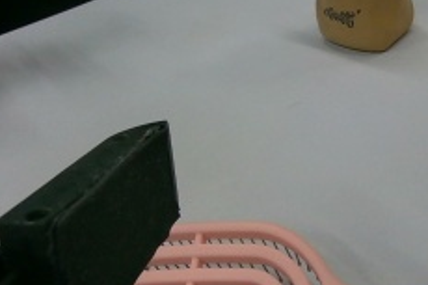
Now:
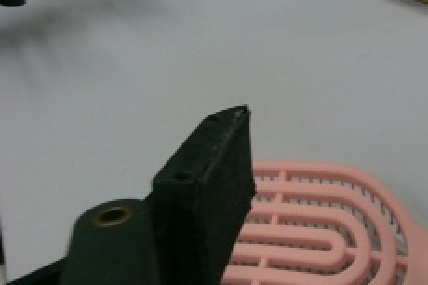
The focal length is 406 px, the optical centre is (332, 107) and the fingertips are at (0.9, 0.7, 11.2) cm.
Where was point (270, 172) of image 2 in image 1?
[187, 235]
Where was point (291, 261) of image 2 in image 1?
out of view
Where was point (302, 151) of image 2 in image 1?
[229, 210]
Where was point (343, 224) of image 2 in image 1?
out of view
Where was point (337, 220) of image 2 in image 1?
[255, 282]
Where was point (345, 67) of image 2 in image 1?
[275, 118]
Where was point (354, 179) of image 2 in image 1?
[274, 237]
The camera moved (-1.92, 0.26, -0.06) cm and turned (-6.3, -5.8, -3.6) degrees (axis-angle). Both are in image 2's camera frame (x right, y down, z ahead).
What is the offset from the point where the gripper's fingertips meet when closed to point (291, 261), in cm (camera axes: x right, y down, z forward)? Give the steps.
In image 1: out of view, so can't triangulate
Depth by eye ≈ 15.5 cm
Right of the camera = (x - centre x) × depth / focal length = (291 - 332) × 15.5 / 406 = -1.6 cm
Down from the camera = (y - centre y) × depth / focal length = (261 - 107) × 15.5 / 406 = 5.9 cm
From the fingertips = (right, down, depth) - fingertips = (-1.6, 5.9, 15.5) - (0.9, 0.7, 11.2) = (-2.5, 5.2, 4.3) cm
Between the fingers? no
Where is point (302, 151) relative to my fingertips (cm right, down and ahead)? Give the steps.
In image 1: (229, 210)
Lens distortion: small
With the camera's turn undone = (229, 210) rotated by (6.3, 5.8, 3.6) degrees = (269, 157)
Shift in x = 269 - 302 = -33 px
Pixels from centre = 269 - 332 = -63 px
Depth = (focal length × move right - pixels from centre × move ahead) / shift = (406 × (-1.92) - (-63) × (-0.06)) / (-33) = (-779.52 - 3.78) / (-33) = -783.3 / (-33) = 23.7 cm
Right of the camera = (x - centre x) × depth / focal length = (302 - 332) × 23.7 / 406 = -1.8 cm
Down from the camera = (y - centre y) × depth / focal length = (151 - 107) × 23.7 / 406 = 2.6 cm
From the fingertips = (right, down, depth) - fingertips = (-1.8, 2.6, 23.7) - (0.9, 0.7, 11.2) = (-2.7, 1.9, 12.5) cm
Between the fingers? no
